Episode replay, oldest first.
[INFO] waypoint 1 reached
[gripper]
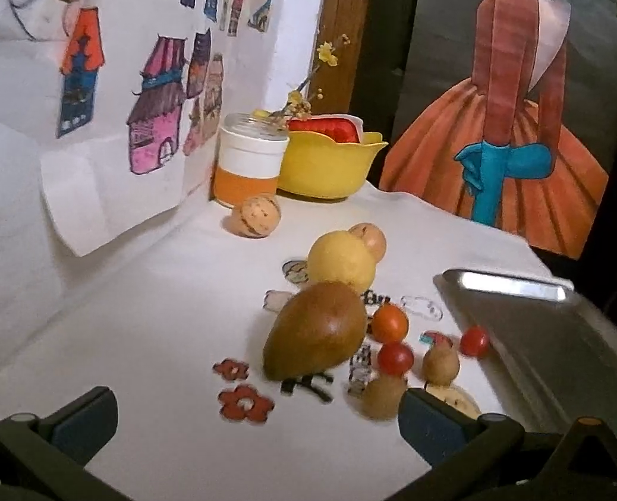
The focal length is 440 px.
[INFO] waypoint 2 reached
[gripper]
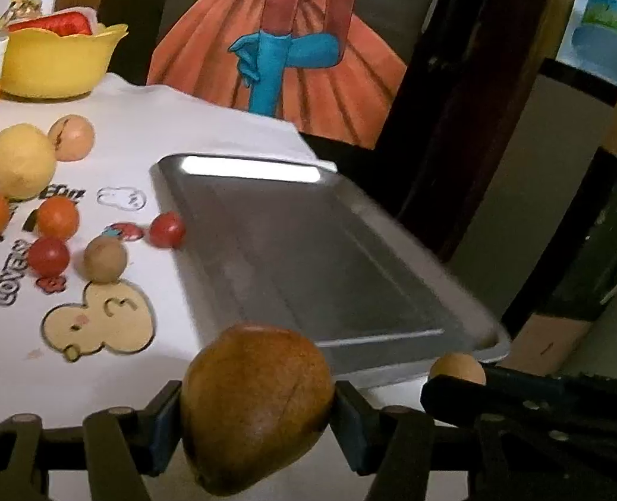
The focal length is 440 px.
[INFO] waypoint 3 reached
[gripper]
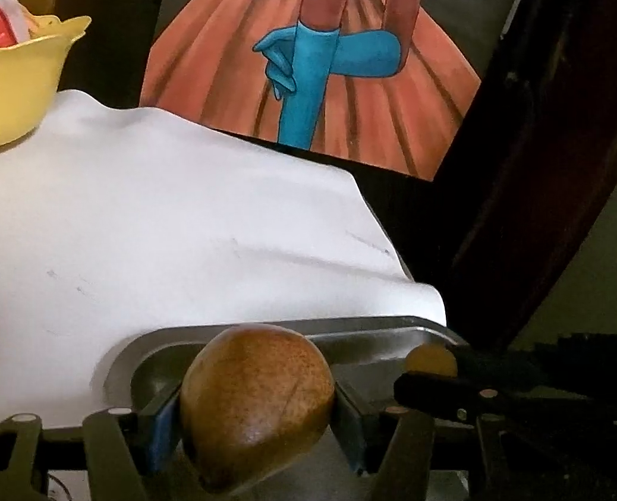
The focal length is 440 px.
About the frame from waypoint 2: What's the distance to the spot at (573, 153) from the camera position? Around 70.6 cm
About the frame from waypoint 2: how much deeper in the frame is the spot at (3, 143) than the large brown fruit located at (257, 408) Around 13.6 cm
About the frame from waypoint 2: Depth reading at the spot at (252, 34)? Around 88.2 cm
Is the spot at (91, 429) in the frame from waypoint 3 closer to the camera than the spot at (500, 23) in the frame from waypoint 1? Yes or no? Yes
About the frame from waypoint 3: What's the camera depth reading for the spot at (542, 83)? Around 77.2 cm
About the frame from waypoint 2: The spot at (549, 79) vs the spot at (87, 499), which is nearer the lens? The spot at (87, 499)
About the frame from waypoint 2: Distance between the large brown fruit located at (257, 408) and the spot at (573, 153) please Around 81.8 cm
